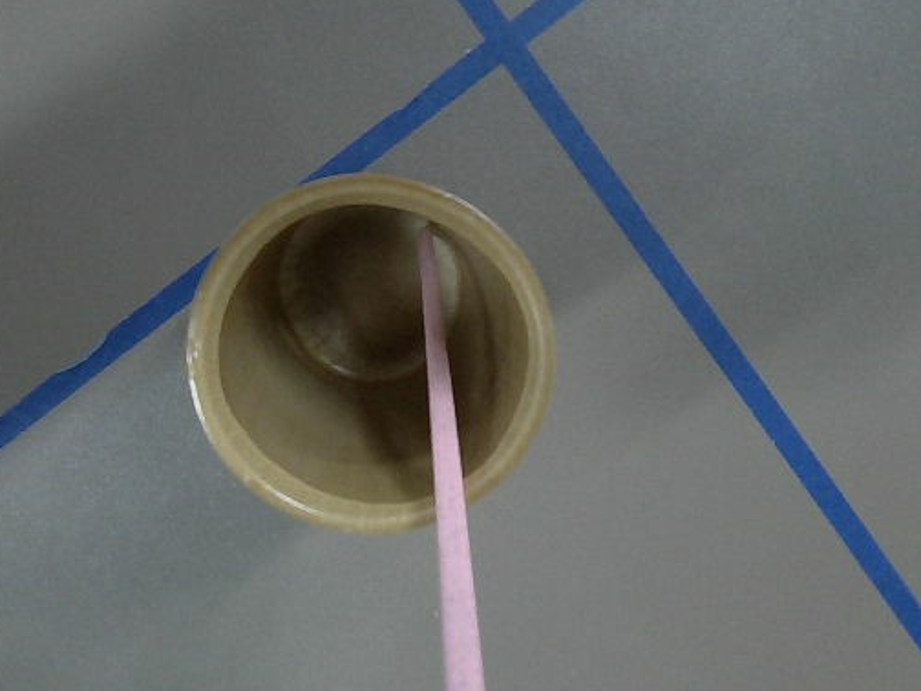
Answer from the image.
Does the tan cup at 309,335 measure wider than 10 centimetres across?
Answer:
No.
